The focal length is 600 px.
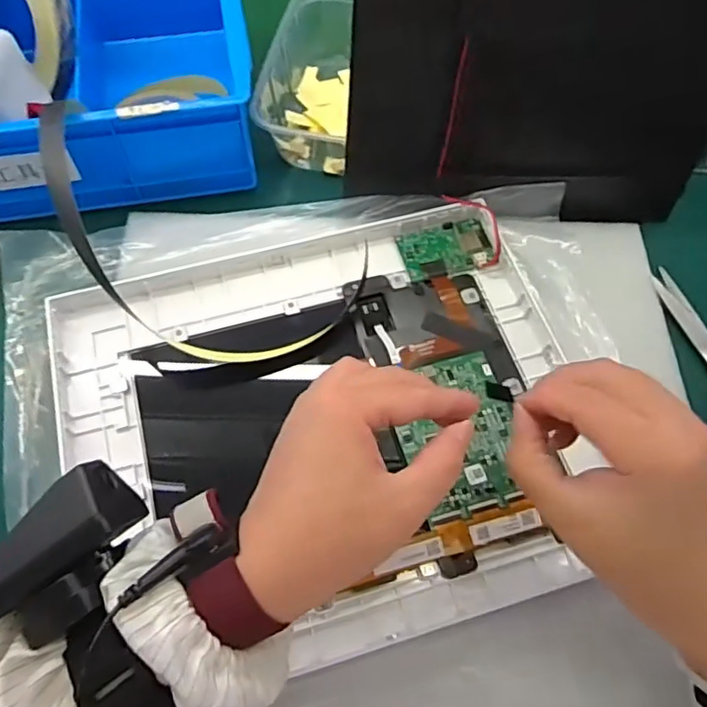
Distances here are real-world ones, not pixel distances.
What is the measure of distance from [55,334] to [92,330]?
22 millimetres

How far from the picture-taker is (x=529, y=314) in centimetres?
40.1

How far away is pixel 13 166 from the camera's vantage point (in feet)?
1.322

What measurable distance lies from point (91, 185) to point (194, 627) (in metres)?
0.336

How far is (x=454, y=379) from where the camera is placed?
1.218 feet

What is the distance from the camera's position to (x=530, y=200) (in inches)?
17.81

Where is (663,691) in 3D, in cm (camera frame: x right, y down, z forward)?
(15.2, 16.6, 30.2)

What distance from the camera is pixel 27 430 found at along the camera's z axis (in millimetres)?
358

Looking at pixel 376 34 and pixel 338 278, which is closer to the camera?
pixel 376 34

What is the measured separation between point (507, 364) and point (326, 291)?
0.419 feet

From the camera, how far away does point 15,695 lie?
0.203 m

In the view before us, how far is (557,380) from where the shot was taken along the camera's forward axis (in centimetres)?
24.7

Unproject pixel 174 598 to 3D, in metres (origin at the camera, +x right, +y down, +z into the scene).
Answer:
(-0.062, 0.084, 0.206)

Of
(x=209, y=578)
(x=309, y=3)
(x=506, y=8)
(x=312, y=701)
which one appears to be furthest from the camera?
(x=309, y=3)

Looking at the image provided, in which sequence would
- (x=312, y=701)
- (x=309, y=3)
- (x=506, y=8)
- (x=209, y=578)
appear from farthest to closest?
(x=309, y=3)
(x=506, y=8)
(x=312, y=701)
(x=209, y=578)

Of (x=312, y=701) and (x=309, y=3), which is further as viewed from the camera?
(x=309, y=3)

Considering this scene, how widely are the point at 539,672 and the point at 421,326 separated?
0.207m

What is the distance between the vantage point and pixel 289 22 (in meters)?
0.490

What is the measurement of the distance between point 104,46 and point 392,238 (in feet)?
1.058

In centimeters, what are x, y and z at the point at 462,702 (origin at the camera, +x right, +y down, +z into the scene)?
(5.5, 17.7, 30.8)

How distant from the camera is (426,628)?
31.6 centimetres

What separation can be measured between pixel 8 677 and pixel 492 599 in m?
0.228

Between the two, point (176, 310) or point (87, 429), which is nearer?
point (87, 429)
